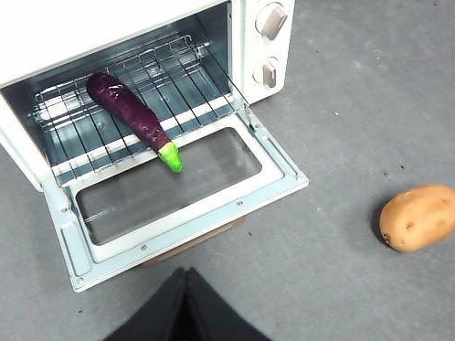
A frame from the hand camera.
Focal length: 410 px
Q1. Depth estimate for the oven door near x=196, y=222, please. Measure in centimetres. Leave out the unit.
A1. 46.9

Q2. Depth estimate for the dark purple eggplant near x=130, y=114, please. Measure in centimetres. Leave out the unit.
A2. 47.2

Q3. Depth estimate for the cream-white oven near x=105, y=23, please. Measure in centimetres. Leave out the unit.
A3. 41.8

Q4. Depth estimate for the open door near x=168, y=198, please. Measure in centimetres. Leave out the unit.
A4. 54.7

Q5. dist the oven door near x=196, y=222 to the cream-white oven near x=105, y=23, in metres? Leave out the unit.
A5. 0.229

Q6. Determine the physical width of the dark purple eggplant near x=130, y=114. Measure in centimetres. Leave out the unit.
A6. 3.2

